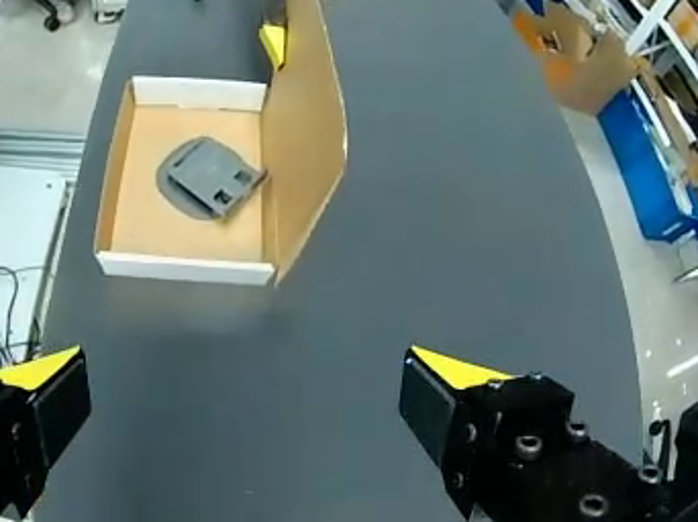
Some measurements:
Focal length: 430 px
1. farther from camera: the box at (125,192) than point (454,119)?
No.
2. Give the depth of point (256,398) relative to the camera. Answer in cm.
Around 32.8 centimeters.
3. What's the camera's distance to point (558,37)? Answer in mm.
Around 1888 millimeters.
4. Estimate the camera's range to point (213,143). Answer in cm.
Around 38.8 centimeters.
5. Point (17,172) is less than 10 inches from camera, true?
No.
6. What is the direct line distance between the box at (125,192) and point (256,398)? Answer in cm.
Around 21.8 centimeters.
